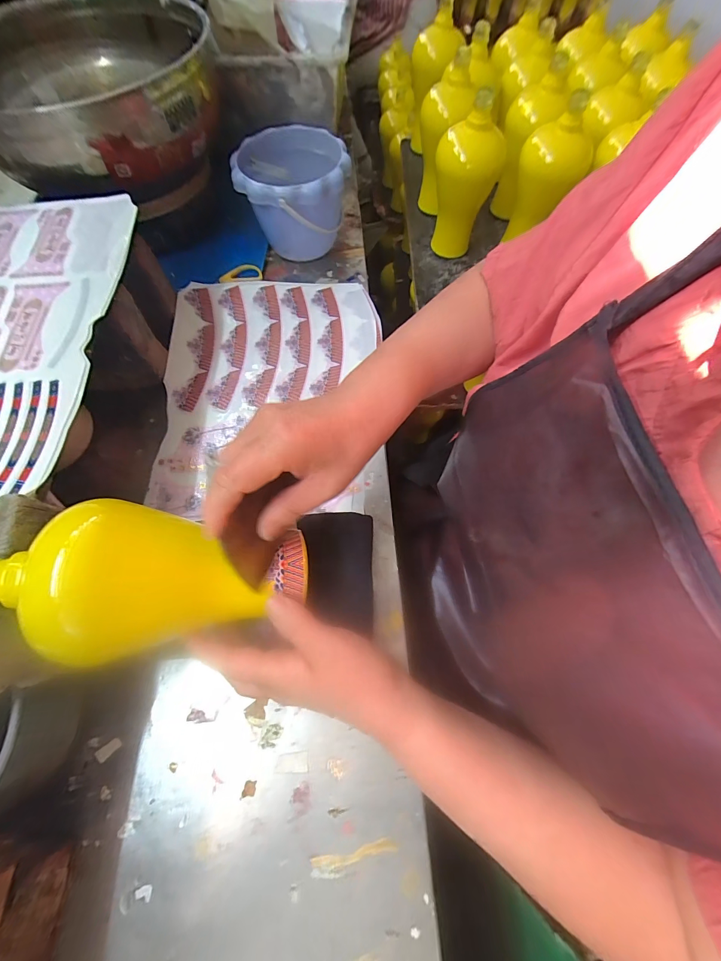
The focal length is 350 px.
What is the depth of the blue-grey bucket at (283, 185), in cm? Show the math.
Edge pixels: (290, 125), (290, 261)
Physical size ≈ 20.2 cm
Apparent size = 261 − 125 = 136 px
Depth = focal length × physical size / apparent size = 350 × 20.2 / 136 = 52.0 cm
